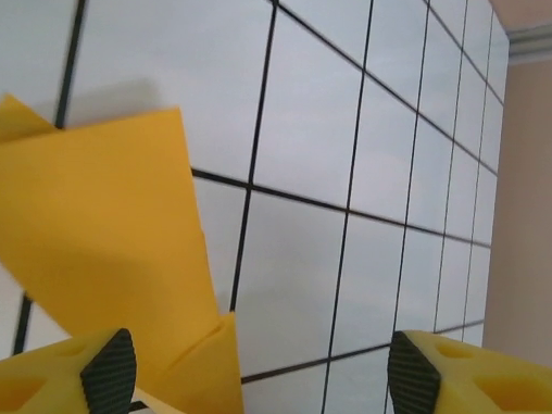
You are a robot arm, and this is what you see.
How much greater is the camera distance to pixel (283, 3) than to pixel (184, 155)? (in cm)
5.0 centimeters
Let me know the depth of pixel (71, 29). (in cm)
14.4 centimeters
i need the depth for pixel (541, 324)
(in cm)
61.7 centimeters
How far does pixel (4, 182) lie from the point of view of this shot? (in cm)
12.9 centimeters
Any idea how far pixel (168, 222) is from pixel (541, 324)? (in cm)
62.4 centimeters
How far from the camera would you say pixel (130, 295) is? (in cm)
16.8 centimeters
How far does pixel (71, 29) sit from pixel (184, 155)? (in cm)
6.3 centimeters
So how far away from us is pixel (168, 222) in this picture? (in cm)
17.8 centimeters
